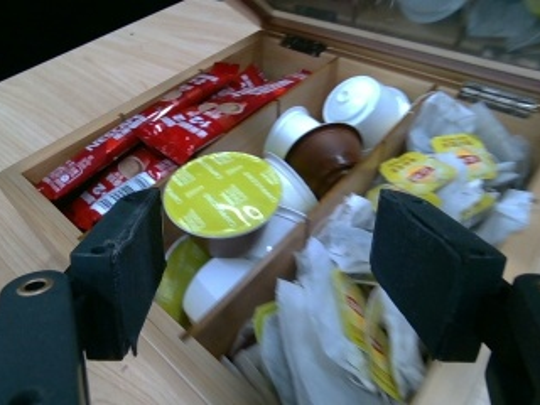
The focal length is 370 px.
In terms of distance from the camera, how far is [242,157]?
17.7 cm

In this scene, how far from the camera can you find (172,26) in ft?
1.656

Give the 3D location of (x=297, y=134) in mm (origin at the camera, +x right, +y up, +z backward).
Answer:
(17, 43, -231)

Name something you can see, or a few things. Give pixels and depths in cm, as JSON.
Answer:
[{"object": "yellow-topped pod", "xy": [221, 194], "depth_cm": 16.0}]

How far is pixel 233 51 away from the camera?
27.9cm

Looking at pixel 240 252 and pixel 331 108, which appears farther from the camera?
pixel 331 108

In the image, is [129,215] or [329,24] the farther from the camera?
[329,24]

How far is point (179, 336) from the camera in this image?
0.411 ft

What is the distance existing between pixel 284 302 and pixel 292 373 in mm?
23

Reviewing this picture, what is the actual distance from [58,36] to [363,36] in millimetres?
682

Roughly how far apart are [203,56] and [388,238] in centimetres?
40.6

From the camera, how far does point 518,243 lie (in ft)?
0.498

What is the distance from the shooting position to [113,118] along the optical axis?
0.218m

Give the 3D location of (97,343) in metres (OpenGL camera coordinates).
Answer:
(-0.031, -0.025, -0.063)

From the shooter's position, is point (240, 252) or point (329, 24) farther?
point (329, 24)

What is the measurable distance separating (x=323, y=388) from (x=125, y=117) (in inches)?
7.39

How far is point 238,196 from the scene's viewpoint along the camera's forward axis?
0.160 m

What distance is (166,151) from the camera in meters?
0.187
